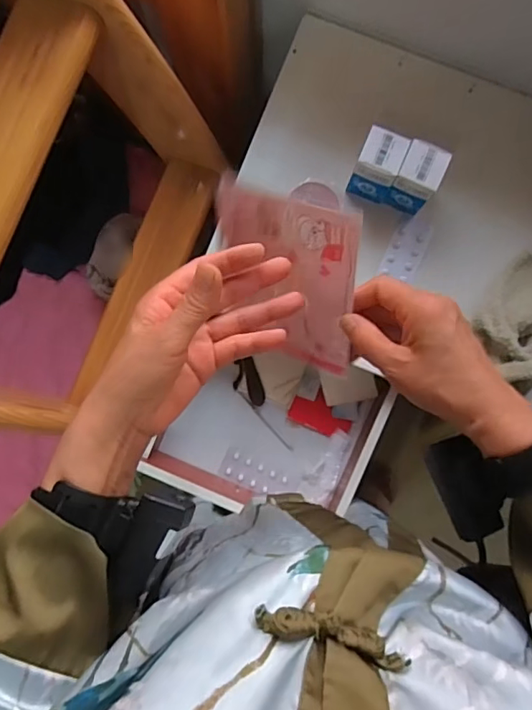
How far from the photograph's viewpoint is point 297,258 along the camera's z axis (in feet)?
1.299

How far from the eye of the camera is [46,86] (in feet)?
1.459

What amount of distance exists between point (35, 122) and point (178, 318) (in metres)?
0.257

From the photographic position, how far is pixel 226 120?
0.721 metres

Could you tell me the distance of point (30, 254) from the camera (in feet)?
2.873

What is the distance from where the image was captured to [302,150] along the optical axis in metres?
0.636

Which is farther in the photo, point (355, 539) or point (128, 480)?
point (355, 539)

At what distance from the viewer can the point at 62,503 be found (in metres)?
0.313

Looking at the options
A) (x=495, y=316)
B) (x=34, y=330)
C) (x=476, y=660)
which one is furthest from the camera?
(x=34, y=330)

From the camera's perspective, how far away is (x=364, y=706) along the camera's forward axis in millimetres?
244

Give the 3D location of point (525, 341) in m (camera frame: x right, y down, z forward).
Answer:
(0.301, -0.016, 0.602)

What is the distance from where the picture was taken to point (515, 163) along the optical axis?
670 mm

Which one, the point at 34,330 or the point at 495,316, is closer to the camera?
the point at 495,316

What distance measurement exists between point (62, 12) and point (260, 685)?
518 millimetres

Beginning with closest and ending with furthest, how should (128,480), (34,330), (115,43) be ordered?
(128,480)
(115,43)
(34,330)

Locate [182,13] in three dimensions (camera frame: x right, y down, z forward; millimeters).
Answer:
(-92, -378, 574)

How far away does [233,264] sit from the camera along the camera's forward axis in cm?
36.6

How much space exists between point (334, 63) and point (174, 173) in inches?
9.68

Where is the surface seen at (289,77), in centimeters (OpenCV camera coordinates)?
(2.9, -34.4, 64.2)

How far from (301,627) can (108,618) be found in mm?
138

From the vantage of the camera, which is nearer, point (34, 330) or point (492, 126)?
point (492, 126)

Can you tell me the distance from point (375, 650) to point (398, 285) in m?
0.223

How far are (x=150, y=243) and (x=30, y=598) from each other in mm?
491
